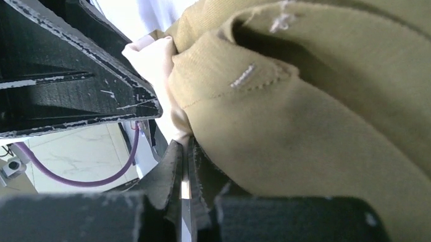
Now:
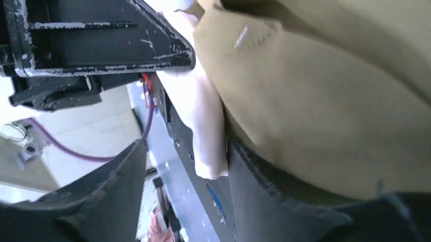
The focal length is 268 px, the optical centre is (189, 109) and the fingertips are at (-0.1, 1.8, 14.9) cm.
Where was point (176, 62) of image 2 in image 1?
[142, 112]
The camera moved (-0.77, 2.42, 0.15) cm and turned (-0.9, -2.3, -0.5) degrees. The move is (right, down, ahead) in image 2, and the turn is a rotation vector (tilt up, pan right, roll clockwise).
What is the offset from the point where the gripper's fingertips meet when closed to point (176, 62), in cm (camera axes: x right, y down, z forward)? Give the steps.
In image 1: (142, 112)
Lens distortion: small
Without the rotation = (142, 112) rotated by (0.9, 2.3, 0.5) degrees = (153, 107)
Shift in y = 107 - 62 = 45 px
Pixels from centre = 107 - 109 = -2 px
Depth = (focal length * move down - pixels from centre * move ahead) / shift = (268 * 2.42 - (-2) * 0.15) / 45 = (648.56 - (-0.3)) / 45 = 648.86 / 45 = 14.4 cm
Right of the camera = (x - centre x) * depth / focal length = (176 - 189) * 14.4 / 268 = -0.7 cm
Down from the camera = (y - centre y) * depth / focal length = (62 - 109) * 14.4 / 268 = -2.5 cm
From the fingertips = (right, down, depth) - fingertips = (-0.7, -2.5, 14.4) - (-0.1, 1.8, 14.9) = (-0.6, -4.3, -0.5) cm
Between the fingers? no
